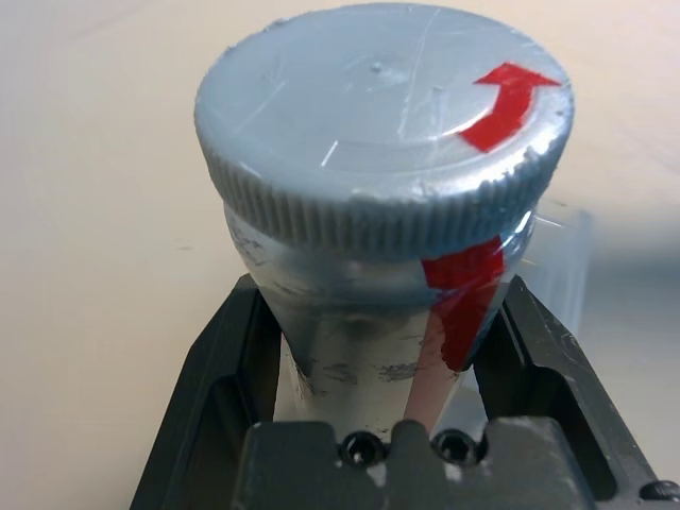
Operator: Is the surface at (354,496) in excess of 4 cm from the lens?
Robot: Yes
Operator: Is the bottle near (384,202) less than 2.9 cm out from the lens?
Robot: No
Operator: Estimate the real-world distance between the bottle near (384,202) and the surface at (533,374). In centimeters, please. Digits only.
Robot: 4.8
